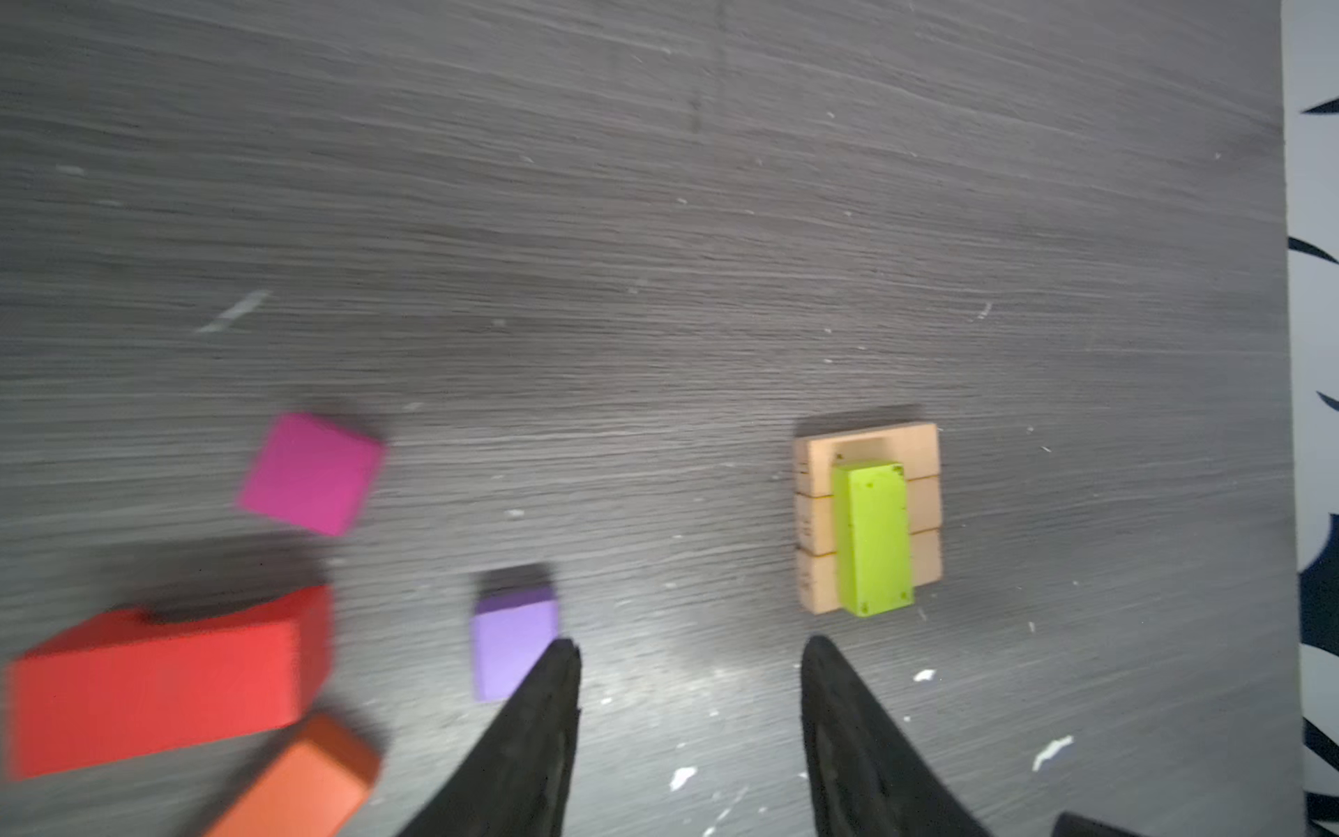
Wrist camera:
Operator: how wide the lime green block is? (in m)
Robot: 0.033 meters.
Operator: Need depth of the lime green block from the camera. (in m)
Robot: 0.206 meters.
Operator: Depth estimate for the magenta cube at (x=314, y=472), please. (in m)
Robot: 0.152 meters.
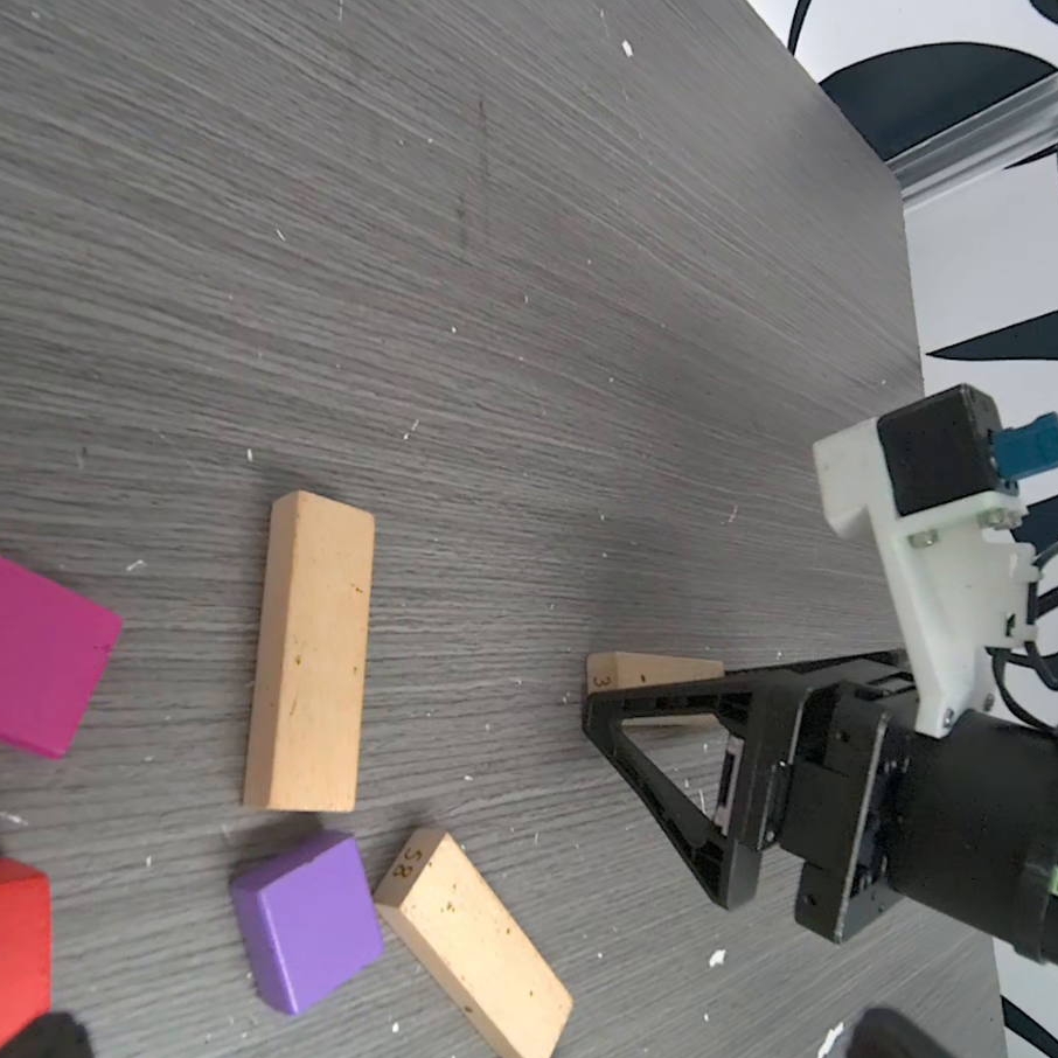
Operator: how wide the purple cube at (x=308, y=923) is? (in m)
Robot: 0.032 meters.
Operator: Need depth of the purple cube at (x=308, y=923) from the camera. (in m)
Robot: 0.187 meters.
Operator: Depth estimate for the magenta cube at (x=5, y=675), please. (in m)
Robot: 0.150 meters.
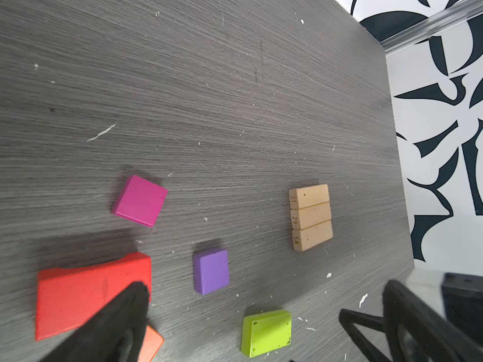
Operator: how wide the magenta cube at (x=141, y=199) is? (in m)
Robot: 0.031 meters.
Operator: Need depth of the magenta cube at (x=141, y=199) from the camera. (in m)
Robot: 0.189 meters.
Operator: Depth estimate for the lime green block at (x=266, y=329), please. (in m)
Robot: 0.253 meters.
